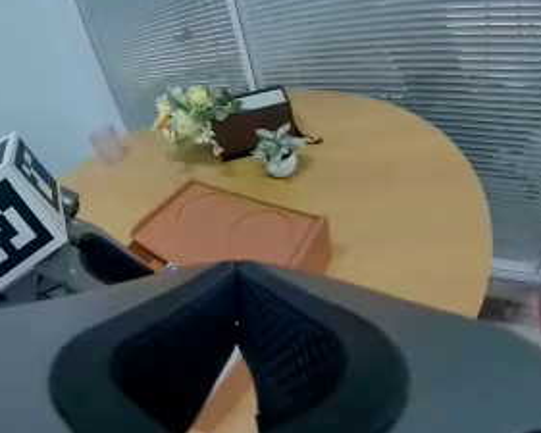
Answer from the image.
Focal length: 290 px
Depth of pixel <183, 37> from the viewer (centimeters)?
Roughly 97.2 cm.
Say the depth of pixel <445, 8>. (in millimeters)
That's 544 mm.
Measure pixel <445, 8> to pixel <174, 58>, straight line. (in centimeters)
approx 103.8 cm
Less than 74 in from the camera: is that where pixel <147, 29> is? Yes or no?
yes
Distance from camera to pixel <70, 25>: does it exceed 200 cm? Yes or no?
no
